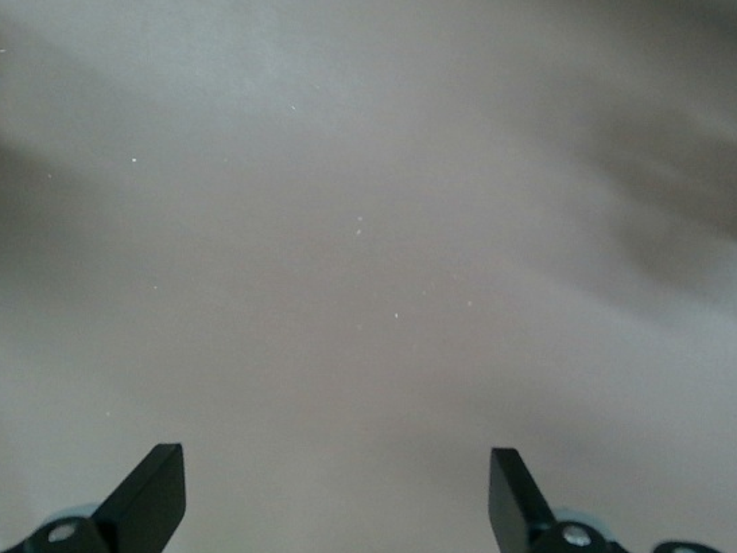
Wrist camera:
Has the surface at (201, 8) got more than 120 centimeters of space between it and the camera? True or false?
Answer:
False
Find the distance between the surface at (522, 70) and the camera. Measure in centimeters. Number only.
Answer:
55
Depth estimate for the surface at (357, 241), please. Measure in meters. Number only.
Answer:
0.59
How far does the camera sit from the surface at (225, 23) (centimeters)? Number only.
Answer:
56
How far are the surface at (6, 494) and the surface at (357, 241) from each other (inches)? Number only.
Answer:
22
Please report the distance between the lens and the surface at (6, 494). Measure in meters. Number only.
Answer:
0.66
